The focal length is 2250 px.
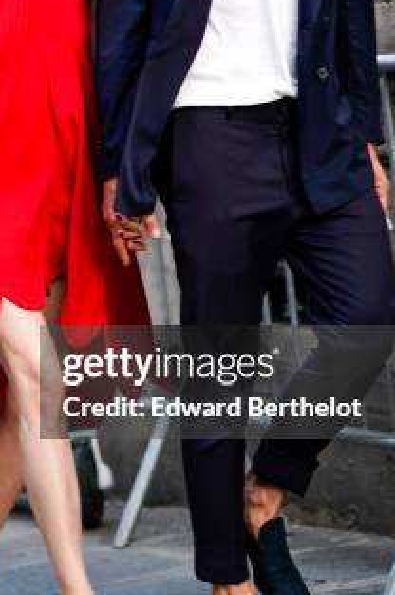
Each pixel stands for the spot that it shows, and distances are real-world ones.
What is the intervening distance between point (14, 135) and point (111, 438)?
234 centimetres

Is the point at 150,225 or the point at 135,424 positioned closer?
the point at 150,225

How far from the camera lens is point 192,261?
4836 mm

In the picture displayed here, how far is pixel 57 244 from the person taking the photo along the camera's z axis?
16.0 ft

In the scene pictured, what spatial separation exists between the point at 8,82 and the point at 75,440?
1966mm

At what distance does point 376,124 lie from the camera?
196 inches

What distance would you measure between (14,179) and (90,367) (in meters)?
0.48

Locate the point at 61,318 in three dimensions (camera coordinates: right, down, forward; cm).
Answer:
(-30, 5, 490)

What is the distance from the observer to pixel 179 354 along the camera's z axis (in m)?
5.01

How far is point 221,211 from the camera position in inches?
188

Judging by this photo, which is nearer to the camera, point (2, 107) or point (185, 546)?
point (2, 107)

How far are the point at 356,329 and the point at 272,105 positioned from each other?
20.2 inches

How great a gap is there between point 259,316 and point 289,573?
1.84ft

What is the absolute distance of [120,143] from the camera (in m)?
4.79

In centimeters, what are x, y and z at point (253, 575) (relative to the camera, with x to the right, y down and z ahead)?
(12, 61, 503)

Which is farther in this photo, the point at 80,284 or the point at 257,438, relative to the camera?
the point at 257,438

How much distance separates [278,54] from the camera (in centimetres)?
475

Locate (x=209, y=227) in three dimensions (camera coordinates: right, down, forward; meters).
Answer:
(0.03, -0.15, 4.79)

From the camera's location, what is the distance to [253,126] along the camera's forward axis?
4.77 m

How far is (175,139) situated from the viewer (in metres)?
4.81

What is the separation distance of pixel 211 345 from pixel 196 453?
0.83 ft
